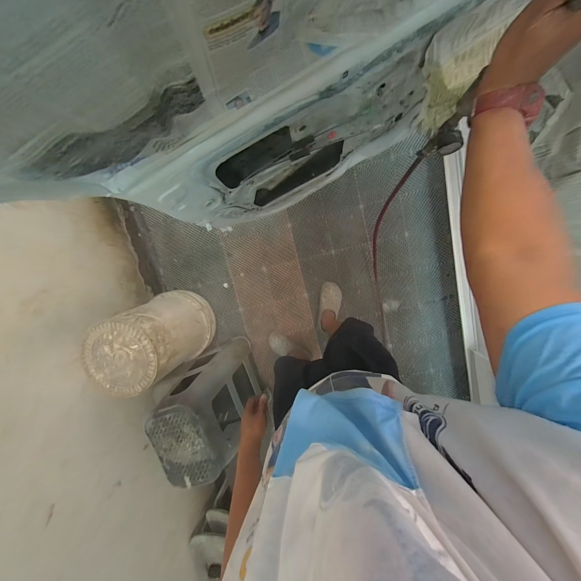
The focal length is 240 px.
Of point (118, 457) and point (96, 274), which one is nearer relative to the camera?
point (118, 457)

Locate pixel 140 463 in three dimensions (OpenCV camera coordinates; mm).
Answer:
(-696, 802, 1132)

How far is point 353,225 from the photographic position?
134.4 centimetres

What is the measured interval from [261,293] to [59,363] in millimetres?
908

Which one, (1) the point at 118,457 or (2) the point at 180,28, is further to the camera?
(1) the point at 118,457

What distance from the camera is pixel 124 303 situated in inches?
52.55

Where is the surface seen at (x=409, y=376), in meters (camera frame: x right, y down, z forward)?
(0.702, 0.510, 1.442)

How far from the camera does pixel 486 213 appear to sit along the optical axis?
30.0cm

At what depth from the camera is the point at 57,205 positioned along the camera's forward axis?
1103 mm

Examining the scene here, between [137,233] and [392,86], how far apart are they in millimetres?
1559

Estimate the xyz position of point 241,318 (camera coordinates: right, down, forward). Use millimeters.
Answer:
(-294, 167, 1462)

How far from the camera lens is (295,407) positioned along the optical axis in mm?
350

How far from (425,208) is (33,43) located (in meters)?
1.439

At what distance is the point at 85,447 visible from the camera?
891 millimetres

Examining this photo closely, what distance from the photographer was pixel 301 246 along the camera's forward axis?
1.386 meters

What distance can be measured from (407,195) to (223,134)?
1113 mm

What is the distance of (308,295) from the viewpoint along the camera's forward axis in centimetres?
141.9

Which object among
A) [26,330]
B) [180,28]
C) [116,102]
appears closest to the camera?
[180,28]

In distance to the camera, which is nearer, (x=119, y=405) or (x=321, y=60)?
(x=321, y=60)

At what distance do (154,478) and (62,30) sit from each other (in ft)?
5.282

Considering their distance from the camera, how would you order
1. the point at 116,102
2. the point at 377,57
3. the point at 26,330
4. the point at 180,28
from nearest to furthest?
the point at 180,28, the point at 116,102, the point at 377,57, the point at 26,330

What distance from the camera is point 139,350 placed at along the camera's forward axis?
963 millimetres

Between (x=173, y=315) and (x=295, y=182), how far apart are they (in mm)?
811
